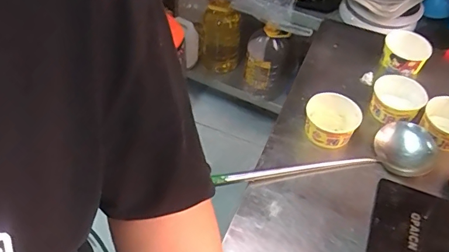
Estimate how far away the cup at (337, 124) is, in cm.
85.7
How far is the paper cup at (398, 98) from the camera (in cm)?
91.0
